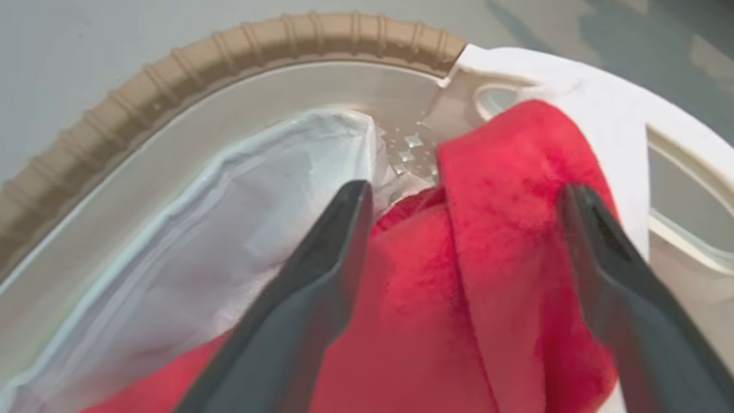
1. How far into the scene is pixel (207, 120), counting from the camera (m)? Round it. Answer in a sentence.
Pixel (207, 120) appears at a camera distance of 0.13 m.
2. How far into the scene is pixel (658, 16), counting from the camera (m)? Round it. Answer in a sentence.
Pixel (658, 16) appears at a camera distance of 0.31 m.
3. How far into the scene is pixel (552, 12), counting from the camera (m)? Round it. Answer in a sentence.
Pixel (552, 12) appears at a camera distance of 0.30 m.
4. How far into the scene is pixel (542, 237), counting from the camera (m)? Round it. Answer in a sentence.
Pixel (542, 237) appears at a camera distance of 0.11 m.
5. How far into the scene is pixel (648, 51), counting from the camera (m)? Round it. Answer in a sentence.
Pixel (648, 51) appears at a camera distance of 0.30 m.
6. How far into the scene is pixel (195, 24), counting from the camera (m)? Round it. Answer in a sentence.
Pixel (195, 24) appears at a camera distance of 0.27 m.
